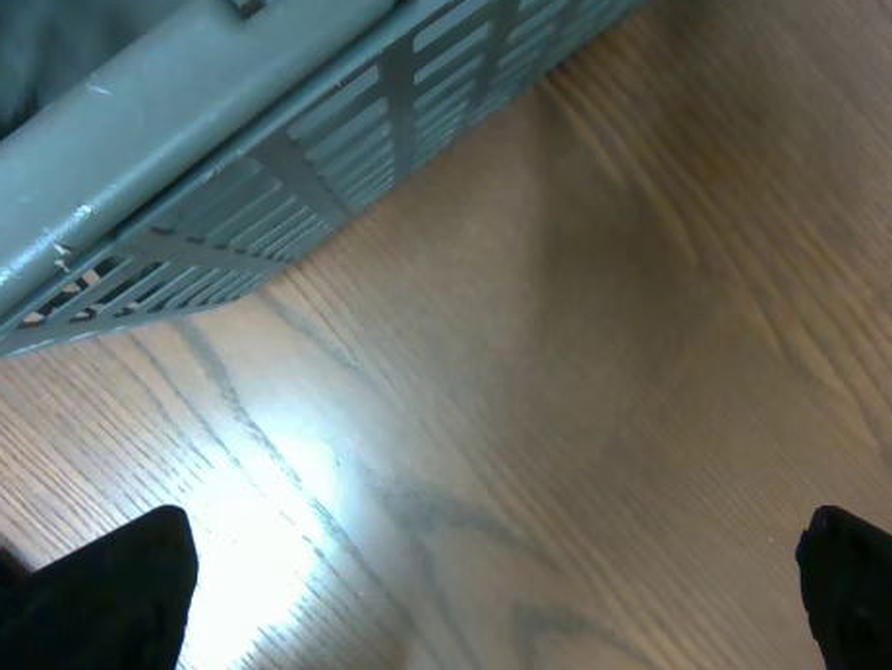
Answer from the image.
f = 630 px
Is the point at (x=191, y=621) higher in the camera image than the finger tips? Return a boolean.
False
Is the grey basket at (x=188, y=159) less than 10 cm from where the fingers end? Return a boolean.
True
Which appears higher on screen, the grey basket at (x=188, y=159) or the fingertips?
The grey basket at (x=188, y=159)
